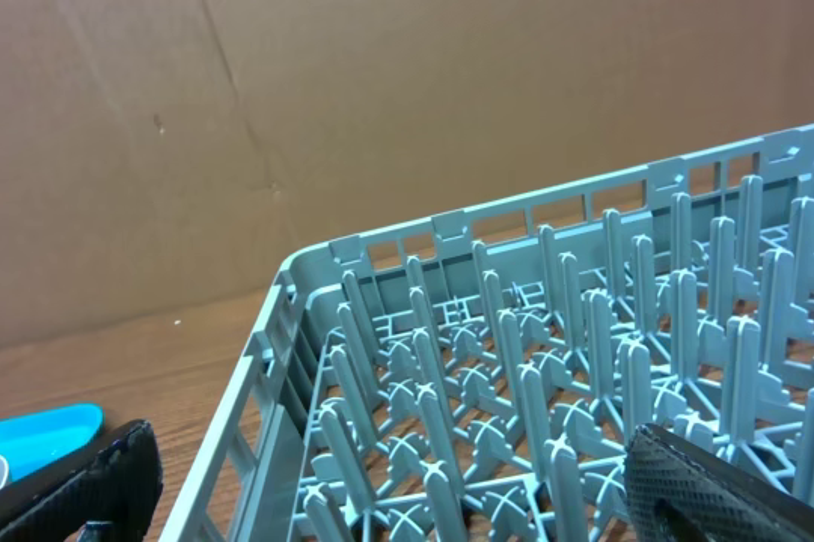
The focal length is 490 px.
The left/right displacement of the grey dish rack @ (556, 339) relative to the tool tip is 13.1 cm right.
In the pointing direction, the distance still to close between the jaws and the grey dish rack @ (556, 339) is 26.1 cm.
